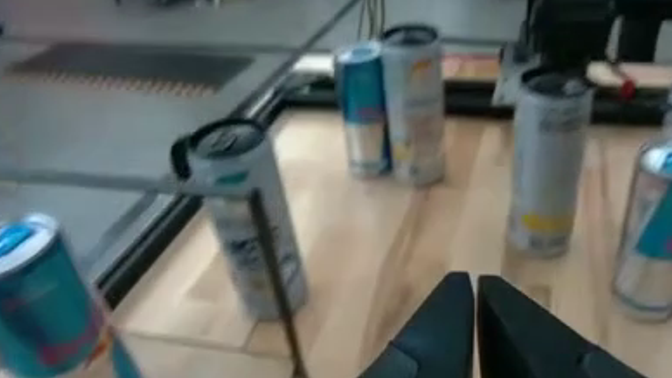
Input: whether point (x=80, y=115) is farther from the viewer than point (x=506, y=56)
A. No
B. Yes
Output: B
Input: Can you measure point (x=80, y=115) to point (x=120, y=71)?
A. 48 cm
B. 28 cm
C. 83 cm
Output: A
Input: Between point (x=120, y=71) and point (x=541, y=337), which is further from where the shot was taken?
A. point (x=120, y=71)
B. point (x=541, y=337)
Output: A
